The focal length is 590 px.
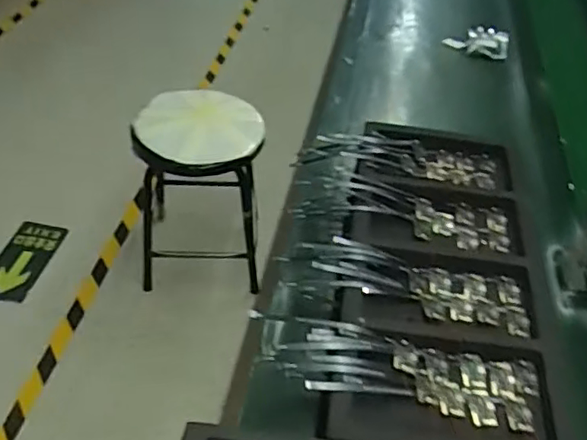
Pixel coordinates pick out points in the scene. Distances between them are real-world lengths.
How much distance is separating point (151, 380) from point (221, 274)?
14.12 inches

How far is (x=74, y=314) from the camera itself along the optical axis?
1.535 metres

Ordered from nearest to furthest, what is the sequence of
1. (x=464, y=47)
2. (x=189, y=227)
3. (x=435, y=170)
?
(x=435, y=170), (x=464, y=47), (x=189, y=227)

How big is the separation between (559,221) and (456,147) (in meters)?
0.185

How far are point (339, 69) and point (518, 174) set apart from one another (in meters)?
0.522

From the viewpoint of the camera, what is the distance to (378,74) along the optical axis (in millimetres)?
1194

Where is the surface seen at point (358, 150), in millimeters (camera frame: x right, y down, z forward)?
(93, -100, 852)

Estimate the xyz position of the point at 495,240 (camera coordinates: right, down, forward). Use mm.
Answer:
(253, 26, 737)

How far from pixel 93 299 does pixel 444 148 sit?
1.121 metres

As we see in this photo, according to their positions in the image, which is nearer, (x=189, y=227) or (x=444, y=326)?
(x=444, y=326)

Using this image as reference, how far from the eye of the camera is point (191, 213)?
185.9 centimetres

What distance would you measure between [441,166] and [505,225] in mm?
140

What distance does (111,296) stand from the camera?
1.642 metres

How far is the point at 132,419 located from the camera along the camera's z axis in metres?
1.373

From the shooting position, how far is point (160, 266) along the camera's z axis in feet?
5.528

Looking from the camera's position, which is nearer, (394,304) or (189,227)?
(394,304)

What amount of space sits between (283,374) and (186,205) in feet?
4.296

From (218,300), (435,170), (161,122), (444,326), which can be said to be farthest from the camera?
(218,300)

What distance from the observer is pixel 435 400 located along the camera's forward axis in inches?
22.03

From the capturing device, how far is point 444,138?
2.933ft

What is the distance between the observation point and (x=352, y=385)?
554 mm

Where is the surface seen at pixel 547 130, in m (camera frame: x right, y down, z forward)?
(0.470, -0.166, 1.090)

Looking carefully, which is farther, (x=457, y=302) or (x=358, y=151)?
(x=358, y=151)
